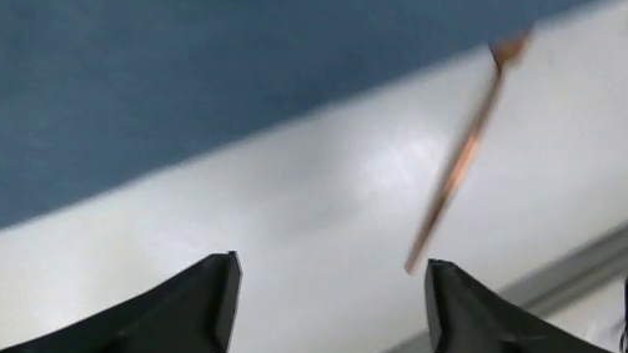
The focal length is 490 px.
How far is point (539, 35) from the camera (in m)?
0.329
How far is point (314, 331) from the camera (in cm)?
34.8
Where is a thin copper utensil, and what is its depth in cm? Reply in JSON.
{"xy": [507, 53], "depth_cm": 32.2}
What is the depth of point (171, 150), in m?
0.266
